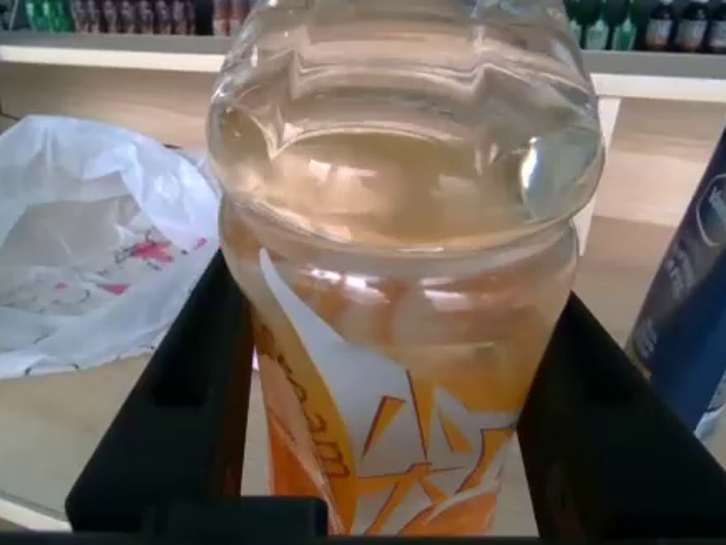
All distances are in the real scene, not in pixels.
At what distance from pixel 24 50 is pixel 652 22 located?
1.599m

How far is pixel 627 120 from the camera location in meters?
0.590

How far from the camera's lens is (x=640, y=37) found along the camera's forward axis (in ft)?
5.268

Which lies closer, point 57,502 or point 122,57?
point 57,502

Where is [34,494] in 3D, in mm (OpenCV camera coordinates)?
(-192, 129, 307)

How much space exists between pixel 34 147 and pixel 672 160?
66.0 cm

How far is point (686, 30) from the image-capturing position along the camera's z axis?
1.527 m

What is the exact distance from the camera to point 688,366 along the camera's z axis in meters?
0.275

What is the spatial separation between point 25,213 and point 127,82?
0.846 feet

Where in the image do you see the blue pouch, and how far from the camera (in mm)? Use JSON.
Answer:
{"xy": [711, 279], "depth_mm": 266}

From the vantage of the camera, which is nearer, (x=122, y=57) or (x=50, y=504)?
(x=50, y=504)

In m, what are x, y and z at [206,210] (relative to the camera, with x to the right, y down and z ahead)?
(-0.158, -0.062, 0.537)

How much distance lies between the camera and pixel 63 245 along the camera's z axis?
1.781 ft

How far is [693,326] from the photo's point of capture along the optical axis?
274mm

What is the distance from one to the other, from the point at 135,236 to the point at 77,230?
2.56 inches

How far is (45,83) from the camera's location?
2.385 feet

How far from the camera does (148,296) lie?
417mm
